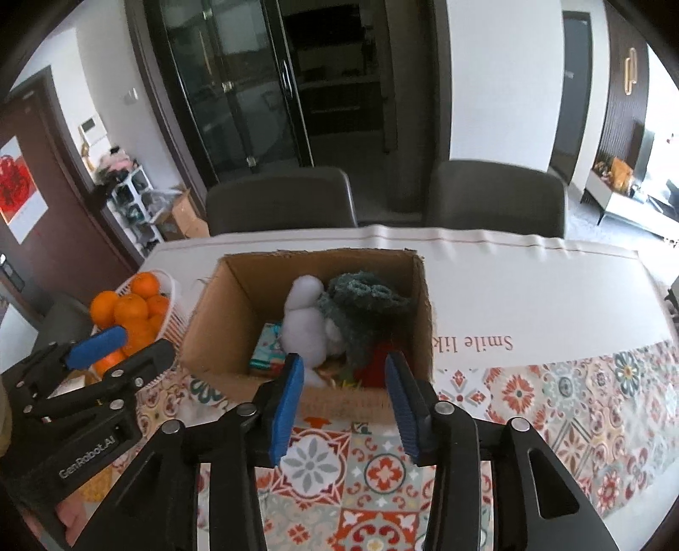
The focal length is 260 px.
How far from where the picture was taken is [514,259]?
1.394 ft

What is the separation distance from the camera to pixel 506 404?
0.28 metres

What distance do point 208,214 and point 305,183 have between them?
0.27 m

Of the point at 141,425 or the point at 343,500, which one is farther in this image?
the point at 141,425

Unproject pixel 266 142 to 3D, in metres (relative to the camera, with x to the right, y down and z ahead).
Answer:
(-0.434, -0.843, 1.253)

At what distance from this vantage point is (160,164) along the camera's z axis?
4.039 ft

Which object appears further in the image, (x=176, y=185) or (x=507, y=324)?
(x=176, y=185)

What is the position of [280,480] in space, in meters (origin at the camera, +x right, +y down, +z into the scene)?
(-0.079, 0.237, 0.260)

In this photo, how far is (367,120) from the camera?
8.375 feet

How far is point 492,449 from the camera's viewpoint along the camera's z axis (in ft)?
0.20

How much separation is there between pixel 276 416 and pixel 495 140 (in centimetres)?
141.0

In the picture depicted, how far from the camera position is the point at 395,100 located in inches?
43.08

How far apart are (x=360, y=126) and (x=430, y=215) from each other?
9.009 ft

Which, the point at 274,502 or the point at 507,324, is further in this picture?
the point at 507,324

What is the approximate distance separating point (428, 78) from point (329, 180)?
1.08 meters

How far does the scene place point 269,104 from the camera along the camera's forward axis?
3.497 feet

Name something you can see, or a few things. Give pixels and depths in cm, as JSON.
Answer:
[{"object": "teal packet", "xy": [267, 352], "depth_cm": 33.1}, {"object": "white plush toy", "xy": [304, 326], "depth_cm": 29.2}, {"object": "open cardboard box", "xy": [221, 305], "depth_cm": 29.3}]

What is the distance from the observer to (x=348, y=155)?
2.39m
